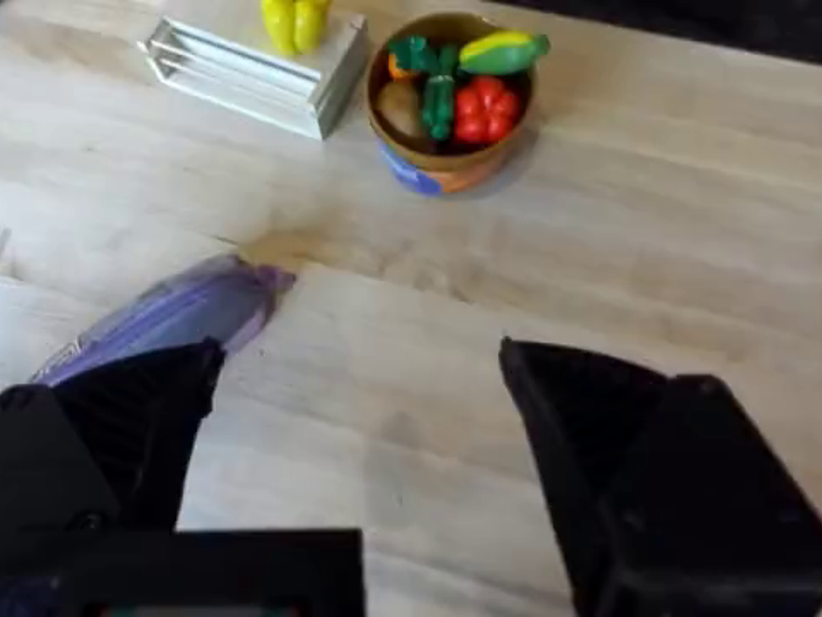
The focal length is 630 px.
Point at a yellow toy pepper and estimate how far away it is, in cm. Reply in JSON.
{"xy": [303, 24], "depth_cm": 52.9}
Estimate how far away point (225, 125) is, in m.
0.622
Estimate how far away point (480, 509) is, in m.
0.516
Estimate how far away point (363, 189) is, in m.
0.594
